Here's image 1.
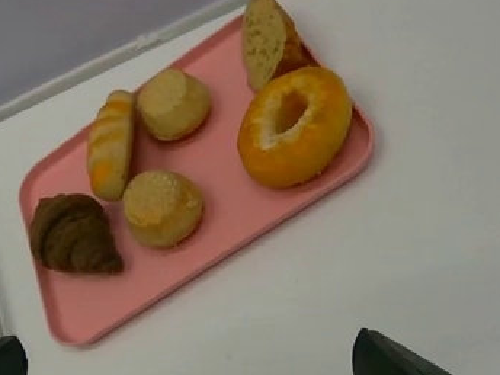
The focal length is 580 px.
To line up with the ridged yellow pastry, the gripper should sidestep left.
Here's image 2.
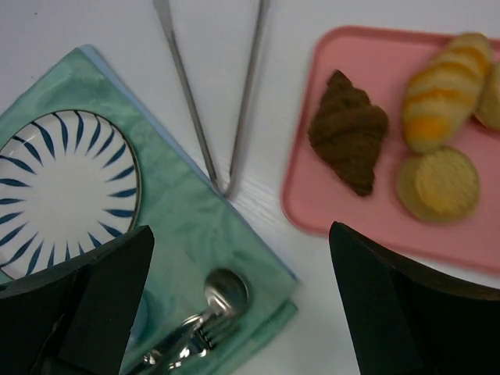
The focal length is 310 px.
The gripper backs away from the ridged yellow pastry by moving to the left.
